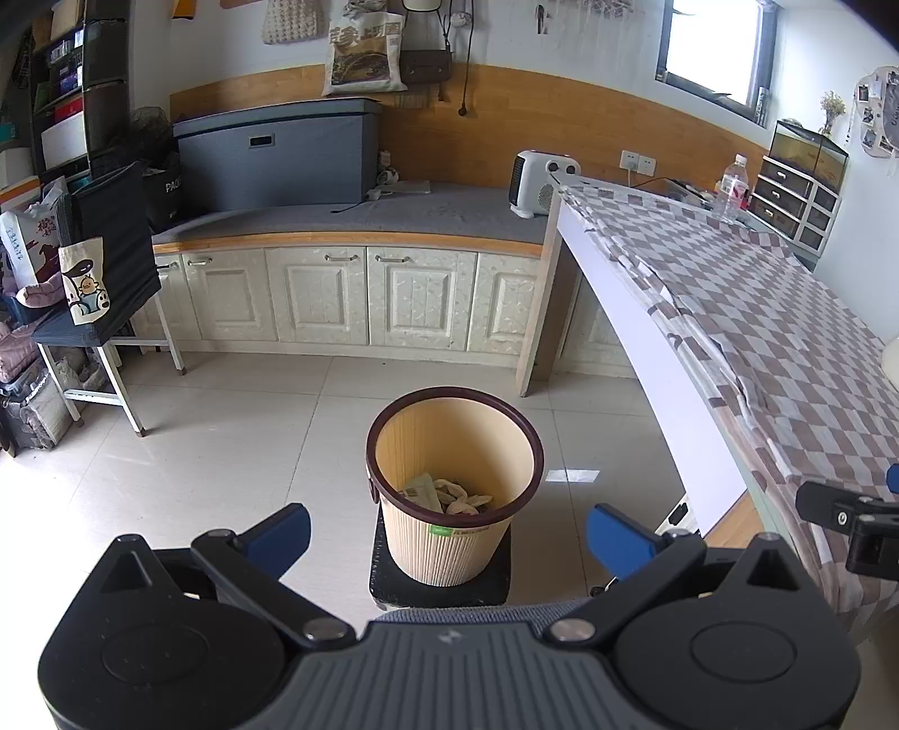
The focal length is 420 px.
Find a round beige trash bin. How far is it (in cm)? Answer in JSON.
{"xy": [466, 437], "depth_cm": 73.0}
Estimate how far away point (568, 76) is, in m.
1.267
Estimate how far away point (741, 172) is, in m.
0.783
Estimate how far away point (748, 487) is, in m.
0.282
